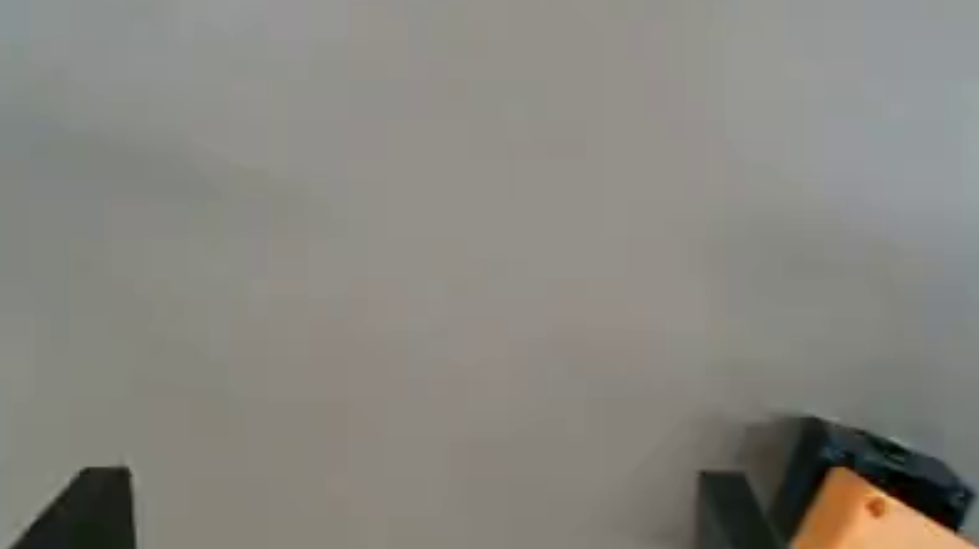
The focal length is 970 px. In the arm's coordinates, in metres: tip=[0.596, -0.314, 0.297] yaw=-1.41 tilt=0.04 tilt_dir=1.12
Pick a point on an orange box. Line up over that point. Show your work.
Orange box: at (868, 542)
Going straight down, the gripper lands at: (487, 216)
Gap right in the image ~ 0.155 m
Gap up in the image ~ -0.119 m
Image right, in the arm's axes = (cos(yaw), sin(yaw)) = (cos(-1.41), sin(-1.41)) = (0.160, -0.987)
Image up, in the arm's axes = (-sin(yaw), cos(yaw)) = (0.987, 0.160)
Move = gap right * image right + gap up * image up = 0.155 * (0.160, -0.987) + (-0.119) * (0.987, 0.160) = (-0.093, -0.172) m
Target = tip + move = (0.596, -0.314) + (-0.093, -0.172) = (0.503, -0.486) m
Length of the move = sqrt((-0.093)**2 + (-0.172)**2) = 0.196 m
Lined up already (within 0.02 m)? 0.196 >= 0.02, so no
